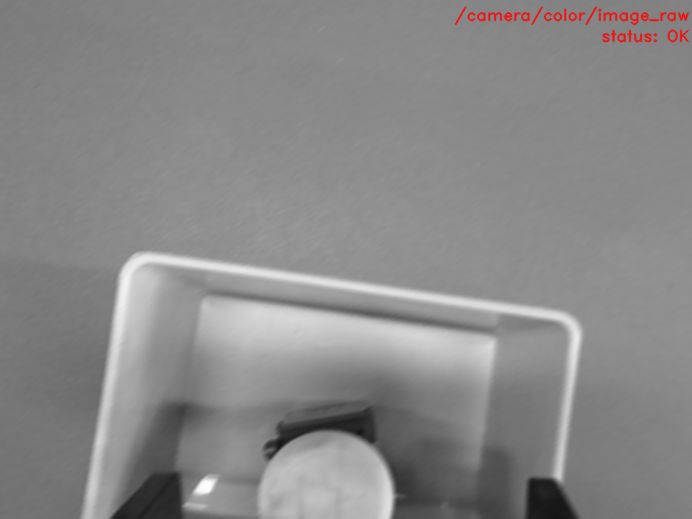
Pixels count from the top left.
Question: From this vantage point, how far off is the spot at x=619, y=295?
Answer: The spot at x=619, y=295 lies at roughly 25.3 centimetres from the camera.

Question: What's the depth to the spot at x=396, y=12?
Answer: Judging by eye, the spot at x=396, y=12 is 26.3 centimetres from the camera.

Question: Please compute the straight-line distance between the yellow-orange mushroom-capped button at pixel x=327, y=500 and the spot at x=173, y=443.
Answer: The real-world distance between the yellow-orange mushroom-capped button at pixel x=327, y=500 and the spot at x=173, y=443 is approximately 9.9 centimetres.

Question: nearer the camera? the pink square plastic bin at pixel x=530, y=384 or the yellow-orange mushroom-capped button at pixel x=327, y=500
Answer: From the camera's viewpoint, the closer of the pink square plastic bin at pixel x=530, y=384 and the yellow-orange mushroom-capped button at pixel x=327, y=500 is the yellow-orange mushroom-capped button.

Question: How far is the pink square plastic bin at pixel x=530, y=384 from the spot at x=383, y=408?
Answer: The actual distance between the pink square plastic bin at pixel x=530, y=384 and the spot at x=383, y=408 is close to 6.7 centimetres.

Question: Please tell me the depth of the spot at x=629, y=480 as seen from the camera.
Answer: The camera is separated from the spot at x=629, y=480 by 24.7 centimetres.

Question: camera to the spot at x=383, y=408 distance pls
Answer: Looking through the camera, the spot at x=383, y=408 is about 24.8 centimetres away.

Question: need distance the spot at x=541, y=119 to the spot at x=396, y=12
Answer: The distance separating the spot at x=541, y=119 and the spot at x=396, y=12 is roughly 8.0 centimetres.

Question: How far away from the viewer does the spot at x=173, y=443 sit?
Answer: The z-distance from the camera to the spot at x=173, y=443 is 24.1 centimetres.

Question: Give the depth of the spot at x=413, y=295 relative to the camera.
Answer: Looking through the camera, the spot at x=413, y=295 is about 19.3 centimetres away.

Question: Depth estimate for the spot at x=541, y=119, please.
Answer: The spot at x=541, y=119 is at a depth of 25.9 centimetres.

